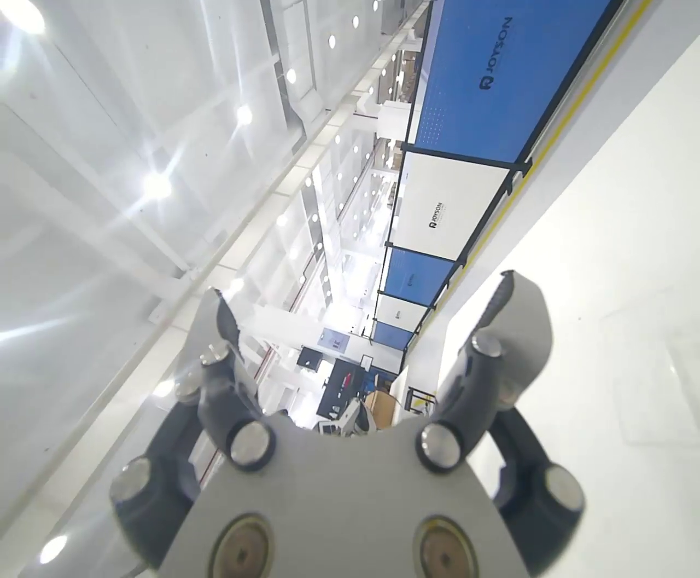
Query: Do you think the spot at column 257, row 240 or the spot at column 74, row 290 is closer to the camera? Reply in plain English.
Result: The spot at column 74, row 290, it seems.
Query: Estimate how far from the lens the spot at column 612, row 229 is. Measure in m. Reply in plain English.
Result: 0.27 m or so.
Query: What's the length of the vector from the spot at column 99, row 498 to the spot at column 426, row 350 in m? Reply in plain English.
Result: The distance is about 6.24 m.
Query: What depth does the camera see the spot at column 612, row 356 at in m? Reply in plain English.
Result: Close to 0.23 m.
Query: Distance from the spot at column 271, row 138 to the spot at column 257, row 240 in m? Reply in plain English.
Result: Just about 2.64 m.
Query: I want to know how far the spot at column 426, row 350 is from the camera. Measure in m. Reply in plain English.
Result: Around 3.81 m.
